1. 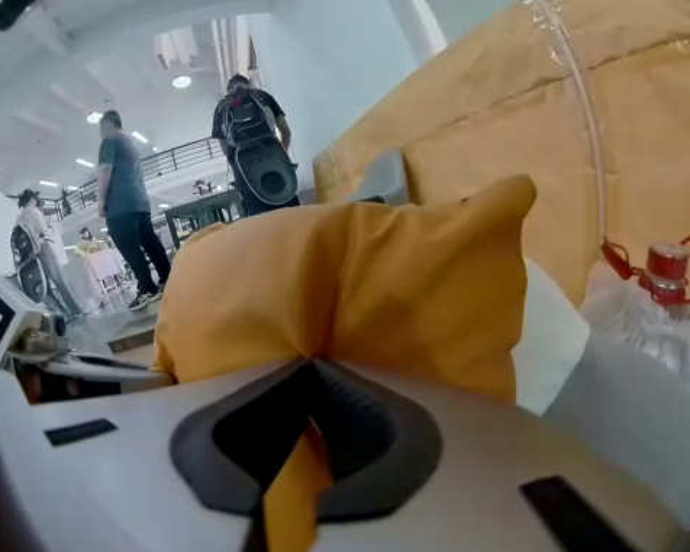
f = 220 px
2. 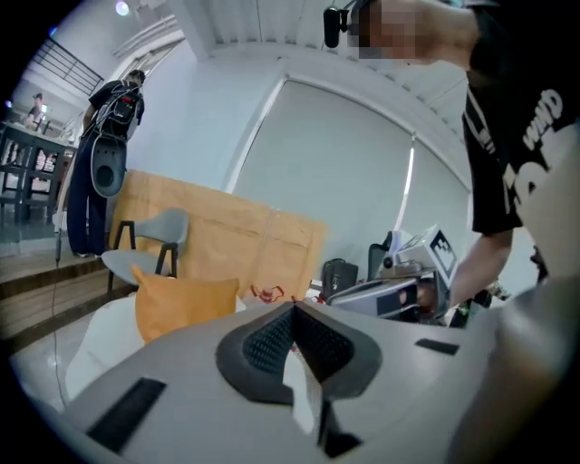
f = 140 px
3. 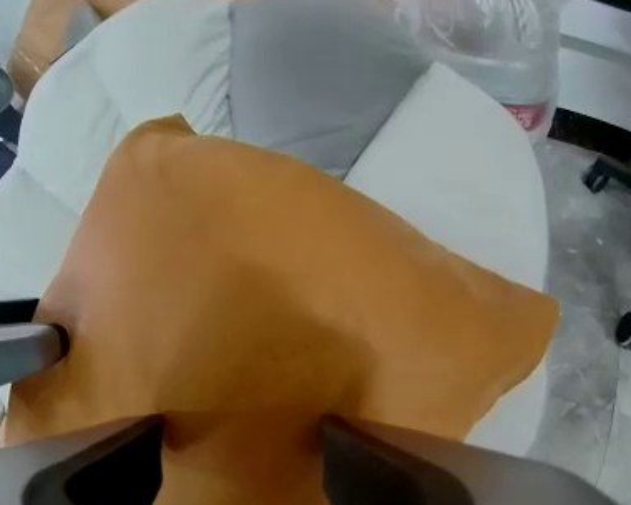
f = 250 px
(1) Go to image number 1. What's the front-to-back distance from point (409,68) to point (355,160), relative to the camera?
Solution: About 19.2 inches.
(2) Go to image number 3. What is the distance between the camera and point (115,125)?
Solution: About 11.5 inches.
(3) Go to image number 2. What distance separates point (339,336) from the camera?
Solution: About 2.5 inches.
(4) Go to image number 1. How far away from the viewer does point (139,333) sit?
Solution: About 43.3 inches.
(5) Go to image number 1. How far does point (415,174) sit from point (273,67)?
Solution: About 91.6 inches.
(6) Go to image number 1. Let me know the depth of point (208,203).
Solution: About 73.2 inches.
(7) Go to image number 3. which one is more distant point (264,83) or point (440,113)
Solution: Point (264,83).
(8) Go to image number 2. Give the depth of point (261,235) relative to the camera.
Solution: About 37.2 inches.
